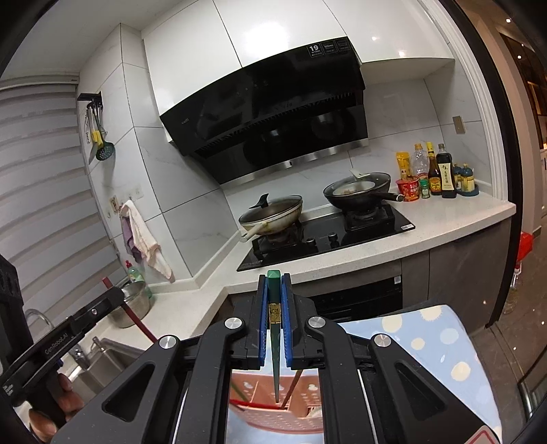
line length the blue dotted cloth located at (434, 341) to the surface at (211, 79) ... 45.0 inches
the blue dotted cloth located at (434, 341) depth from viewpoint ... 12.4 inches
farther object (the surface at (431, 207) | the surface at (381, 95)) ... The surface at (381, 95)
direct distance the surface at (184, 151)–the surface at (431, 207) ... 47.0 inches
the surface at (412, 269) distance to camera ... 25.2 inches
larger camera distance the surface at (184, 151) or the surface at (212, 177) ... The surface at (212, 177)
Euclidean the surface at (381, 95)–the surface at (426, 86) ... 13.5 inches
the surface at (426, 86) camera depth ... 31.6 inches
